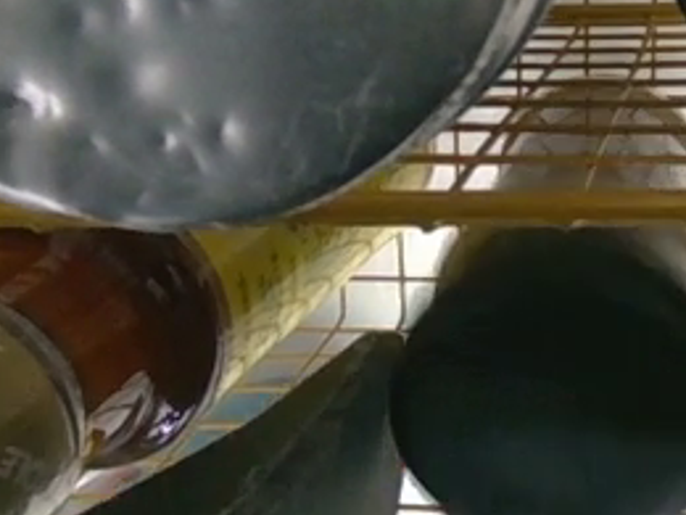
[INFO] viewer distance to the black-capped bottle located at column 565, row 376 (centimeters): 11.7
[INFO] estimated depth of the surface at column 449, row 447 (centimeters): 12.3
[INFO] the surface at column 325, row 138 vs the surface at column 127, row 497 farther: surface at column 127, row 497
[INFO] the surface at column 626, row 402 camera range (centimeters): 11.5
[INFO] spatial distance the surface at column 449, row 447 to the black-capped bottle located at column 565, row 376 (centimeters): 1.5
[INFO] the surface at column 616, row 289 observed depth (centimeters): 11.5
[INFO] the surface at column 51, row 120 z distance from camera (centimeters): 8.0
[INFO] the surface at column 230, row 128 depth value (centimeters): 7.7
